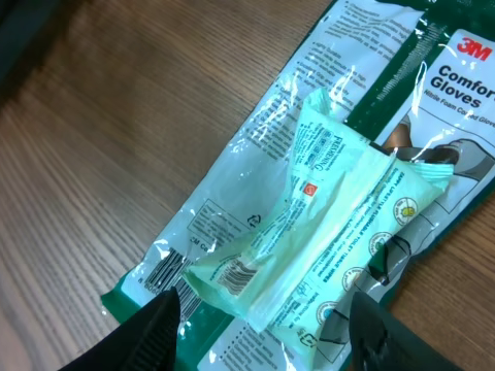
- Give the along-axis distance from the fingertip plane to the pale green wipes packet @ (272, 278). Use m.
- around 0.053 metres
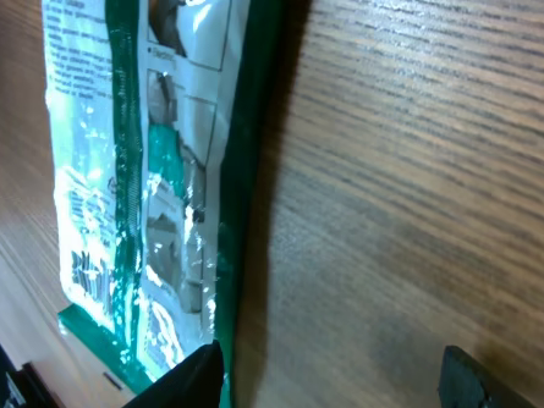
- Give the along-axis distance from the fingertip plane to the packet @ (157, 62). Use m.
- around 0.071 metres
